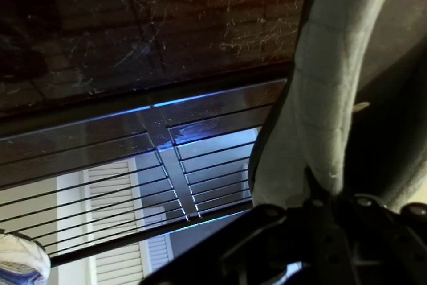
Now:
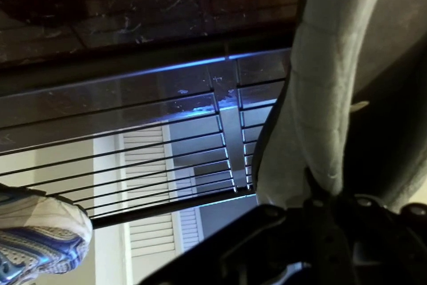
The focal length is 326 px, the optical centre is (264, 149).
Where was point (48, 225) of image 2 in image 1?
[6, 260]
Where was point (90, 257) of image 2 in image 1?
out of view
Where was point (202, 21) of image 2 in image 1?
[148, 73]
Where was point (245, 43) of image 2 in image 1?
[165, 95]
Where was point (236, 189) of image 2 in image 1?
[189, 218]
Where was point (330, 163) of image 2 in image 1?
moved
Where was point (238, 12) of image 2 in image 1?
[178, 65]
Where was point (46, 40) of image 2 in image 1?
[6, 96]
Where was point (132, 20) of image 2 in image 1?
[84, 76]
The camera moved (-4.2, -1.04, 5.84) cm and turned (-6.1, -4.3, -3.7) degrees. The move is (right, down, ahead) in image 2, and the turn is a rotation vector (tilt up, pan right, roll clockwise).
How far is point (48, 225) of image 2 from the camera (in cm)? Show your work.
Same point in image 1: (6, 260)
Lens distortion: small
Corrected for the turn = (6, 260) rotated by (6.1, 4.3, 3.7) degrees = (45, 203)
Shift in y = 203 − 225 = -22 px
Pixels from centre = 203 − 149 = 54 px
Depth = (focal length × move down − pixels from centre × move ahead) / shift = (326 × (-1.04) − 54 × 5.84) / (-22) = (-339.04 − 315.36) / (-22) = -654.4 / (-22) = 29.7 cm
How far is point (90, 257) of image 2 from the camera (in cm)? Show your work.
Same point in image 1: out of view, so can't triangulate
Estimated depth ≈ 104.4 cm
